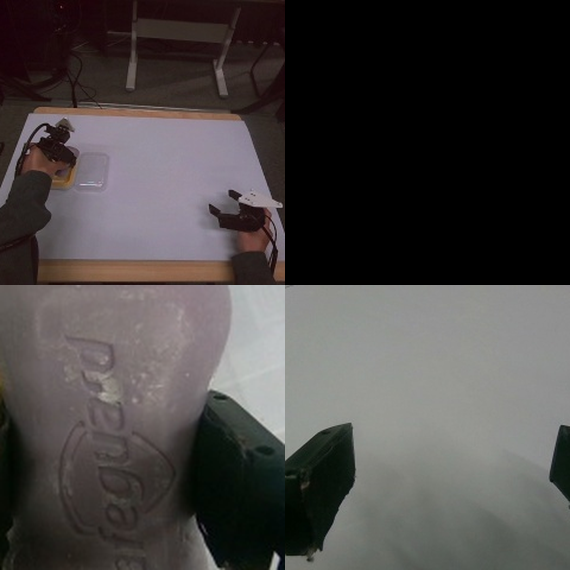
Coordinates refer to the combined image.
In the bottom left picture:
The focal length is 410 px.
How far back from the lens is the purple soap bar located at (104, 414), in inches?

2.6

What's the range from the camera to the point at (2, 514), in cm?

7.3

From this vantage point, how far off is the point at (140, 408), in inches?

2.7

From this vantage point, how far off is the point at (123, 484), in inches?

2.8

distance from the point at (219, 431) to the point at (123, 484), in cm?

2.1

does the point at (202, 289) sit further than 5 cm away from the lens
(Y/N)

Y

